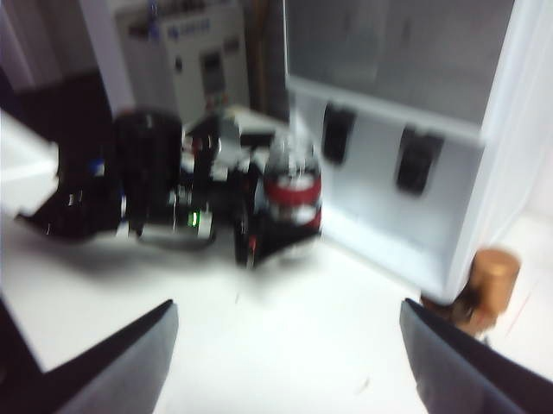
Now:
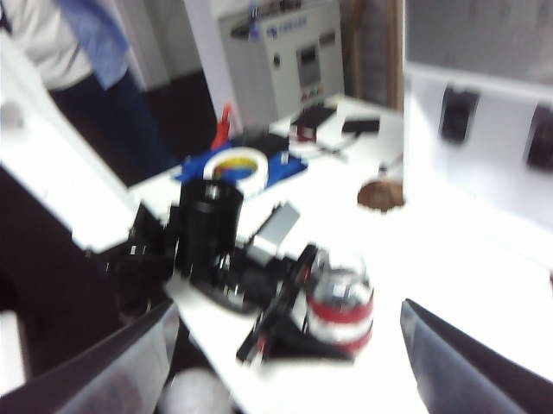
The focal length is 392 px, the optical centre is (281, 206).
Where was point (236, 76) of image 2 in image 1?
[135, 77]
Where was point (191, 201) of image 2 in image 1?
moved
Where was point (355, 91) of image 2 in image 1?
[260, 104]
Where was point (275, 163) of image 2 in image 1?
hidden
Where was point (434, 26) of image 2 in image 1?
[311, 42]
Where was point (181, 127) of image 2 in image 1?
[73, 128]
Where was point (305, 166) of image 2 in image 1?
hidden
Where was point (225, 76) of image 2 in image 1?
[123, 76]
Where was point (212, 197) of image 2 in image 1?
moved
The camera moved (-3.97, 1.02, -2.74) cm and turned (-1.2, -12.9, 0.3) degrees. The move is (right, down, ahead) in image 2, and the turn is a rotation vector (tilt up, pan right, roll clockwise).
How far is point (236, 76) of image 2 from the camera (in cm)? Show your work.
Match in image 1: (135, 77)
Lens distortion: small
Corrected for the turn = (135, 77) rotated by (1.2, 12.9, -0.3) degrees = (228, 76)
Shift in x = 228 - 236 = -8 px, too small to triangulate
Estimated depth ≈ 223.2 cm
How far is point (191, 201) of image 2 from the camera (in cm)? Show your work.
Match in image 1: it moved, so can't triangulate
Estimated depth ≈ 37.4 cm
